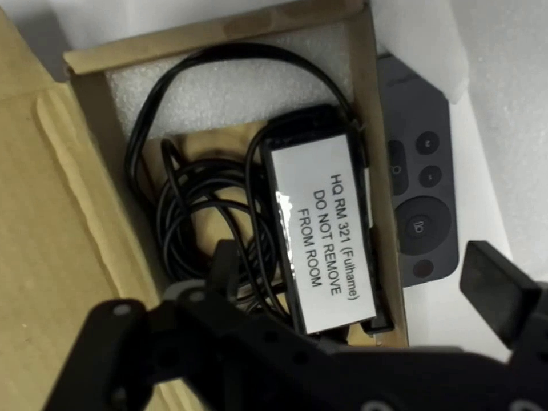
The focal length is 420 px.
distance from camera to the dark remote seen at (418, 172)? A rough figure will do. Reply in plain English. It's about 9 inches away.
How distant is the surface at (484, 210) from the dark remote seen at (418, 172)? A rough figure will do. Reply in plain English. Roughly 2 inches in a straight line.
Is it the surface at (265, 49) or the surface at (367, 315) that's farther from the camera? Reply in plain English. The surface at (367, 315) is the farther one.
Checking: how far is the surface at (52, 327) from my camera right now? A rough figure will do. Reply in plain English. That's 7 inches.
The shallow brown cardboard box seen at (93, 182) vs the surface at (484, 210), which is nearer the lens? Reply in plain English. the shallow brown cardboard box seen at (93, 182)
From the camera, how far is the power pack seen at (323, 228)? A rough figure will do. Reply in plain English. About 8 inches.
